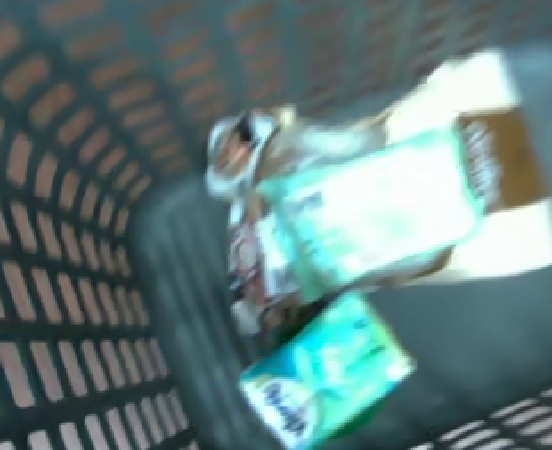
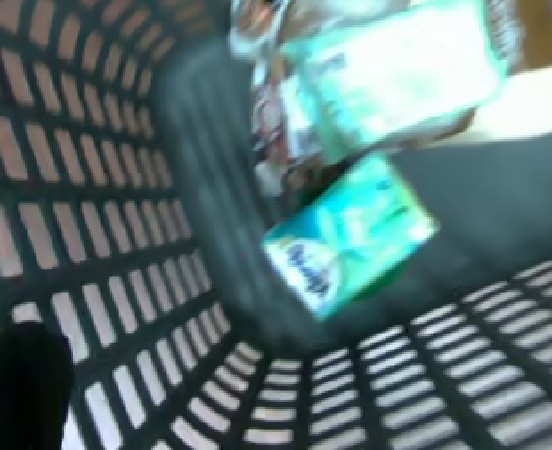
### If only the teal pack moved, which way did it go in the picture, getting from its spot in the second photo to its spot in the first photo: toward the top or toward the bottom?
toward the bottom

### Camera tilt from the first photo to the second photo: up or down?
down

